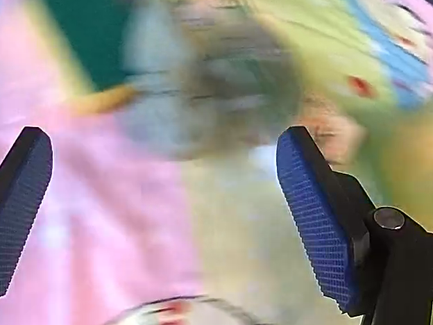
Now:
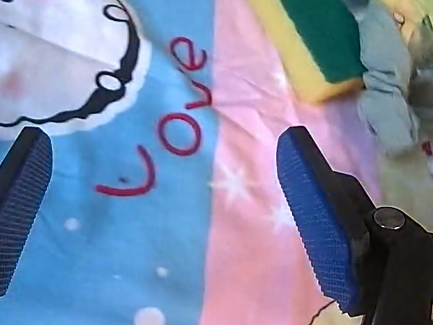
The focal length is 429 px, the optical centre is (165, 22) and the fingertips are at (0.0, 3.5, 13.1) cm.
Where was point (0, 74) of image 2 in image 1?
out of view
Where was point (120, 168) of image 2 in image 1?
out of view
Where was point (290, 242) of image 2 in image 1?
[66, 258]
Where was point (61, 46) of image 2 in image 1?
out of view
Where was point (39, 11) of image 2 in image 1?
out of view
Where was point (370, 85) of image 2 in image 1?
[145, 87]
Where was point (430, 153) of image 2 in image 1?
[251, 145]
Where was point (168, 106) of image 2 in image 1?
out of view
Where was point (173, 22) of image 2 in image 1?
out of view
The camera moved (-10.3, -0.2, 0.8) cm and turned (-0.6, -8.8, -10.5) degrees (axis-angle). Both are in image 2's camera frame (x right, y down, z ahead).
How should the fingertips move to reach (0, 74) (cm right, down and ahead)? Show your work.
Match in image 1: out of view, so can't triangulate
Depth by eye ≈ 18.4 cm
Right of the camera ≈ -7.5 cm
Down from the camera ≈ 2.4 cm
From the fingertips = (right, down, depth) − fingertips = (-7.5, 2.4, 18.4) − (0.0, 3.5, 13.1) = (-7.5, -1.1, 5.3) cm
Between the fingers? no
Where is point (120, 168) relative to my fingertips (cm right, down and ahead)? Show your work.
Match in image 1: out of view, so can't triangulate
Depth by eye ≈ 18.2 cm
Right of the camera ≈ -2.0 cm
Down from the camera ≈ 6.5 cm
From the fingertips = (right, down, depth) − fingertips = (-2.0, 6.5, 18.2) − (0.0, 3.5, 13.1) = (-2.0, 3.0, 5.1) cm
Between the fingers? no
